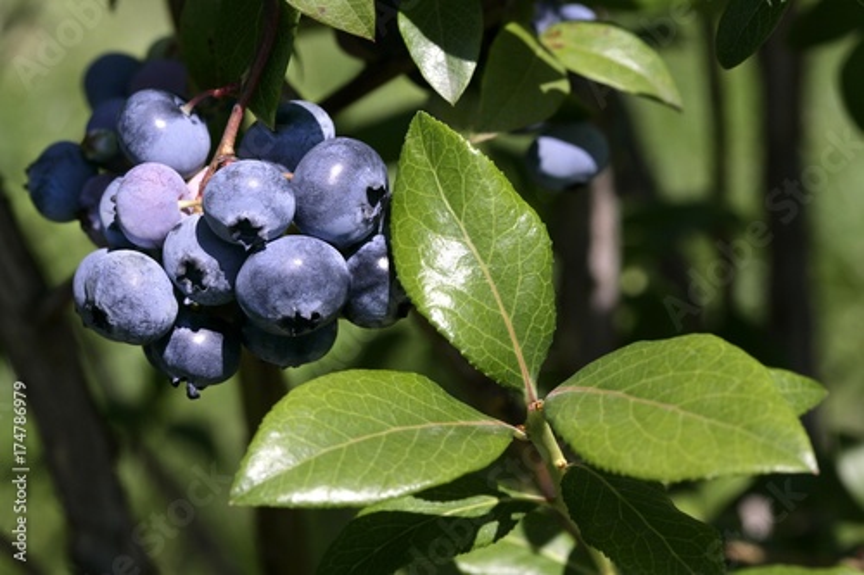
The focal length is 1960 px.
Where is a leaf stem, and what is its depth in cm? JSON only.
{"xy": [546, 446], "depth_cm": 28.1}
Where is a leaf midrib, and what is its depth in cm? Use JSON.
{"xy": [488, 277], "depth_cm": 28.0}
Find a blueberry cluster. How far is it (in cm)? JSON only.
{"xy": [218, 230], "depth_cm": 26.9}
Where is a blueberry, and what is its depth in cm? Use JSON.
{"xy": [292, 285], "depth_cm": 26.6}
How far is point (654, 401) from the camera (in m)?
0.260
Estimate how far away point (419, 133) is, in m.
0.276
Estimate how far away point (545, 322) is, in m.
0.284
